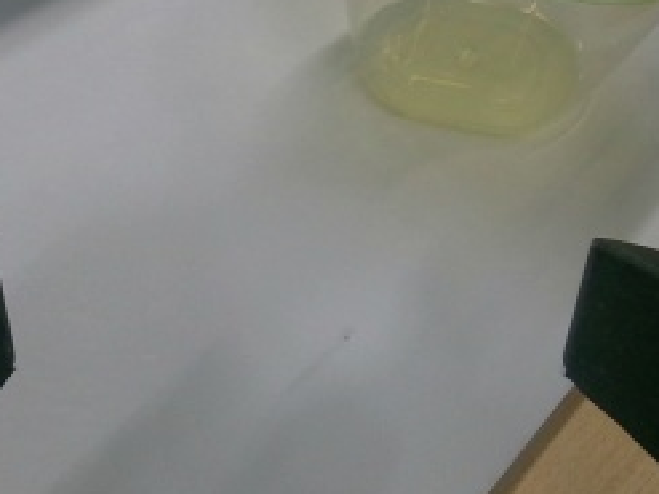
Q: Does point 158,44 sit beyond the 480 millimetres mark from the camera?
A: Nope
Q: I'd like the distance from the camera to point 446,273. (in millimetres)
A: 155 millimetres
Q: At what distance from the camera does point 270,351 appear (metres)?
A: 0.137 metres
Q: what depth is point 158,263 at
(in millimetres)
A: 148 millimetres
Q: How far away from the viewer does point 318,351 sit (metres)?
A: 0.139 metres
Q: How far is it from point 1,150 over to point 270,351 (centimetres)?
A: 10.3 centimetres
